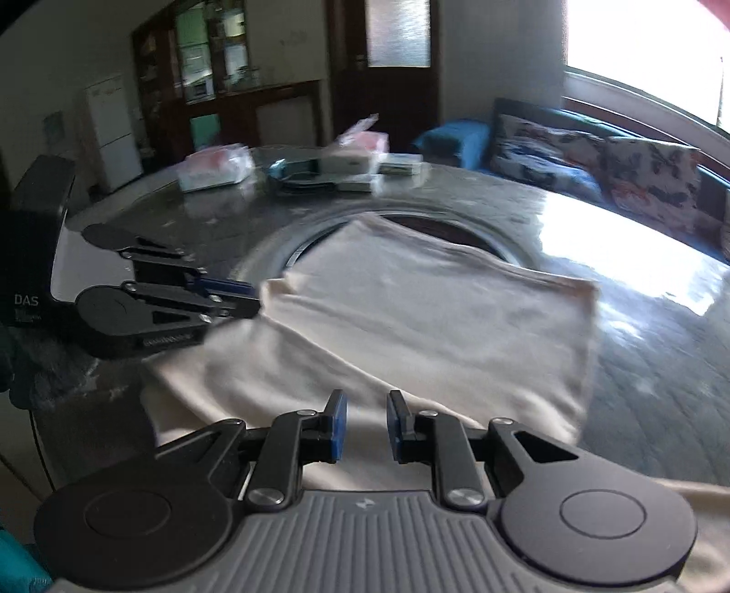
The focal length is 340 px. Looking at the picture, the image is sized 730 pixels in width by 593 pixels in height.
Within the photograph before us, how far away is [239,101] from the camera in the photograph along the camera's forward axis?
6.066 feet

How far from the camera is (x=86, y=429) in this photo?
188 mm

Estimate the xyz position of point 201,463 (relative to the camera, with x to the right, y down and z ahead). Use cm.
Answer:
(-3.6, 3.3, 6.4)

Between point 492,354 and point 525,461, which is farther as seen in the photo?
point 492,354

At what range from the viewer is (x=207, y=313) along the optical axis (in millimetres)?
209

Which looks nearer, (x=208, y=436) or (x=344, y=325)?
(x=208, y=436)

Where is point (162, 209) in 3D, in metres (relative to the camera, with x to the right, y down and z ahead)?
(-0.358, -0.186, 0.498)

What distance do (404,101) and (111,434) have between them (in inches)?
100.62

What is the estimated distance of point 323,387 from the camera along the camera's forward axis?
215 mm

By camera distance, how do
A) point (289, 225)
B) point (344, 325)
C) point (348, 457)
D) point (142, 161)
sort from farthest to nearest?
point (142, 161) > point (289, 225) > point (344, 325) > point (348, 457)

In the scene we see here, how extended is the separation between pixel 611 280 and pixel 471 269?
0.560ft

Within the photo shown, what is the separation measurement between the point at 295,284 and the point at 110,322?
0.185 metres

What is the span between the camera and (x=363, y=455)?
0.588ft

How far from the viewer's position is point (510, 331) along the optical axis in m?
0.253

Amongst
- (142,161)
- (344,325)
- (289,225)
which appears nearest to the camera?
(344,325)

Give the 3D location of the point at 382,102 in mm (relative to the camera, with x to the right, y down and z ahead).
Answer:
(127, -1605, 2191)

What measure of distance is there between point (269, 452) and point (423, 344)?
18.9 cm

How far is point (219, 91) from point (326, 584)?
3.225 metres

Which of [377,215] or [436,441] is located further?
[377,215]

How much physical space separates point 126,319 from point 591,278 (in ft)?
1.340

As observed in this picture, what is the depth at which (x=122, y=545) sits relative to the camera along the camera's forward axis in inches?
1.38

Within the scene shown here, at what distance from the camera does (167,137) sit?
3.191 m

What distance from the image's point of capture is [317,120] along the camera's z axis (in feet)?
7.663
